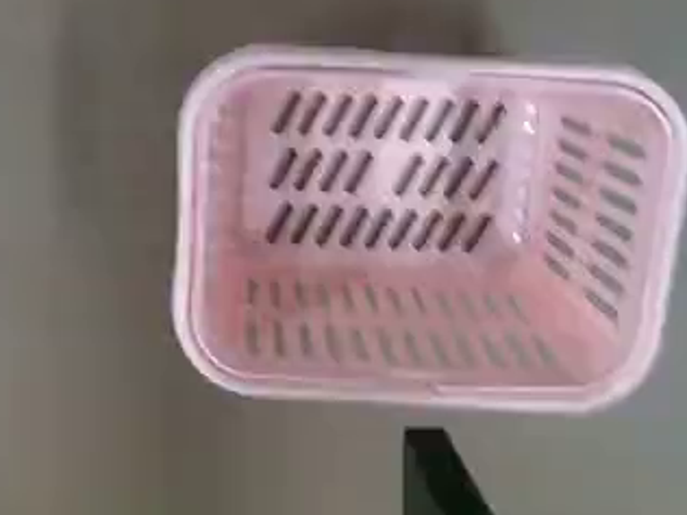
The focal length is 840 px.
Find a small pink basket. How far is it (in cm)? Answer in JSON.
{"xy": [418, 231], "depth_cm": 62.1}
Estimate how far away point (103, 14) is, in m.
0.596
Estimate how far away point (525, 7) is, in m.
0.583
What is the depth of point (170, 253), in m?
0.629
